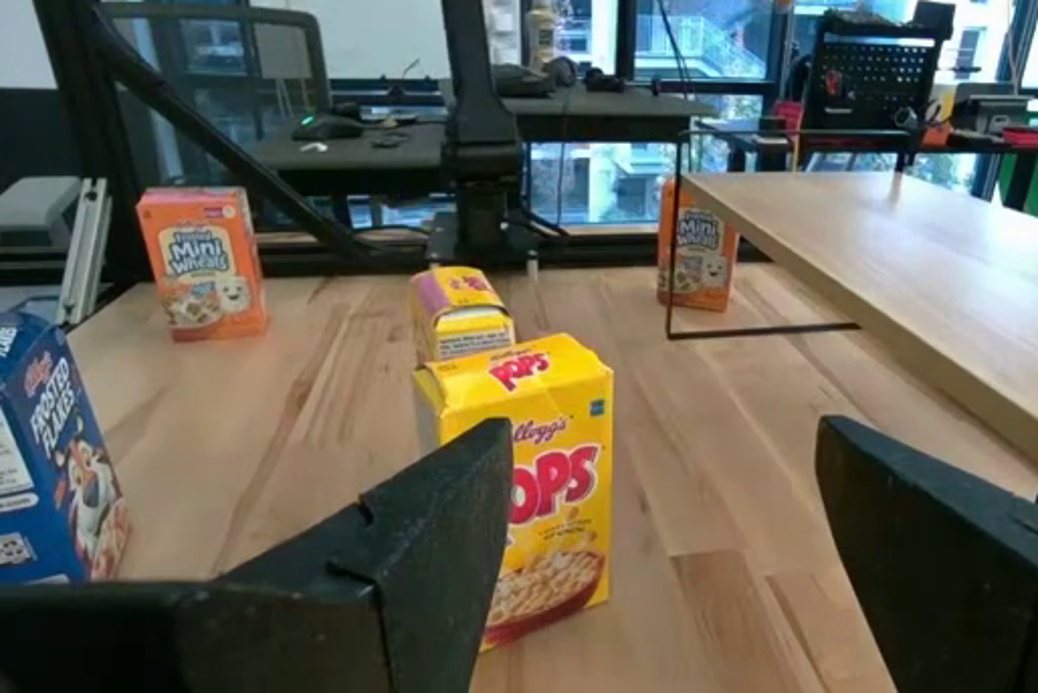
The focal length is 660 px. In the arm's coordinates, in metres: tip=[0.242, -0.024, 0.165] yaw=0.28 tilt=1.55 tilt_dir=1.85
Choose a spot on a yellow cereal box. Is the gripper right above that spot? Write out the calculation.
Yellow cereal box: pixel (538, 382)
Spot straight below the gripper: below the picture
Gap right in the picture ≈ -0.037 m
Gap up in the picture ≈ 0.133 m
Picture right, in the arm's axes = (cos(yaw), sin(yaw)) = (cos(0.28), sin(0.28)) = (0.961, 0.276)
Picture up, in the arm's axes = (-sin(yaw), cos(yaw)) = (-0.276, 0.961)
Move = gap right · picture right + gap up · picture up = -0.037 · (0.961, 0.276) + 0.133 · (-0.276, 0.961) = (-0.072, 0.118) m
Target = tip + move = (0.242, -0.024) + (-0.072, 0.118) = (0.170, 0.094) m
Distance to move = √((-0.072)² + 0.118²) = 0.138 m
Lined up (within 0.02 m)? 0.138 ≥ 0.02, so no
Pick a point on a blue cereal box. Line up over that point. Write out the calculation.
Blue cereal box: pixel (39, 508)
Spot straight below the gripper: below the picture
Gap right in the picture ≈ -0.237 m
Gap up in the picture ≈ 0.122 m
Picture right, in the arm's axes = (cos(yaw), sin(yaw)) = (cos(0.28), sin(0.28)) = (0.961, 0.276)
Picture up, in the arm's axes = (-sin(yaw), cos(yaw)) = (-0.276, 0.961)
Move = gap right · picture right + gap up · picture up = -0.237 · (0.961, 0.276) + 0.122 · (-0.276, 0.961) = (-0.261, 0.052) m
Target = tip + move = (0.242, -0.024) + (-0.261, 0.052) = (-0.019, 0.028) m
Distance to move = √((-0.261)² + 0.052²) = 0.266 m
Already lined up (within 0.02 m)? 0.266 ≥ 0.02, so no
